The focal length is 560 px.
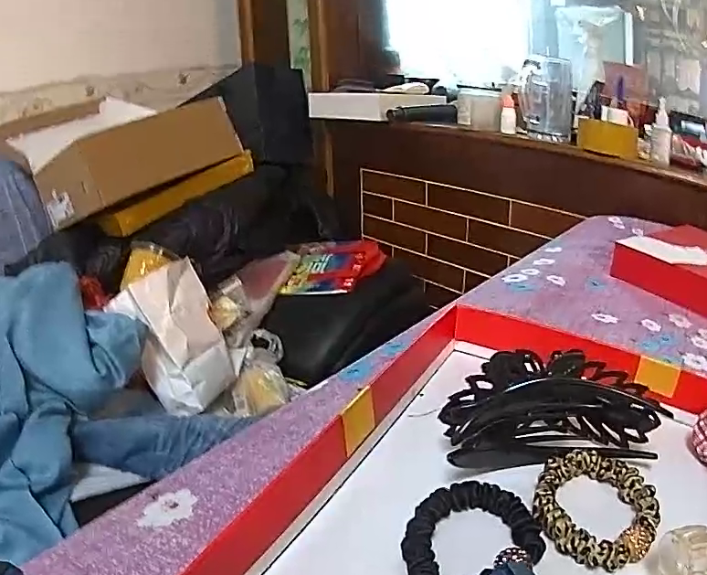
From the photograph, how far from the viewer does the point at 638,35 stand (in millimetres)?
951

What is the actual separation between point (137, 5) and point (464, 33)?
2.871 ft

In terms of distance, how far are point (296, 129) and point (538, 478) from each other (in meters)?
1.212

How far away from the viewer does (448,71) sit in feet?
4.162

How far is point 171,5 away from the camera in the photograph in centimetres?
145.0

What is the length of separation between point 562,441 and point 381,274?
870 millimetres

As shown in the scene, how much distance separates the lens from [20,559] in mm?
526

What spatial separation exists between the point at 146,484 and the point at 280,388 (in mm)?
282

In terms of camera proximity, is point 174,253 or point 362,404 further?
point 174,253

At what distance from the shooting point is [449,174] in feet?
3.590

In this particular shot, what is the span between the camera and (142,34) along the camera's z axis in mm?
1405

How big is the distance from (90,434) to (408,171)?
2.645 ft

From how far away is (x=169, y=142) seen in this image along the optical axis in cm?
96.5

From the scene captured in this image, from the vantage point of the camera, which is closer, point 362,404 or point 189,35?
point 362,404

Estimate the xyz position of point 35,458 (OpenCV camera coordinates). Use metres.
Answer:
(-0.418, 0.214, 0.629)

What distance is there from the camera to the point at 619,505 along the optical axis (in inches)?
8.11

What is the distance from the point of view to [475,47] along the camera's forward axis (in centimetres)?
121.0

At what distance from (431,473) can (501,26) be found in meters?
1.196

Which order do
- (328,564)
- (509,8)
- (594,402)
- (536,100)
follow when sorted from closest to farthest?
(328,564), (594,402), (536,100), (509,8)

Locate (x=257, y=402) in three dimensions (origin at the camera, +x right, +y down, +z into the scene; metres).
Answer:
(-0.153, 0.182, 0.872)

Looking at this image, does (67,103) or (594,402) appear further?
(67,103)

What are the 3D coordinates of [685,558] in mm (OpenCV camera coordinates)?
(117, 81, 150)

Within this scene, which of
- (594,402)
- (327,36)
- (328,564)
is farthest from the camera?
(327,36)
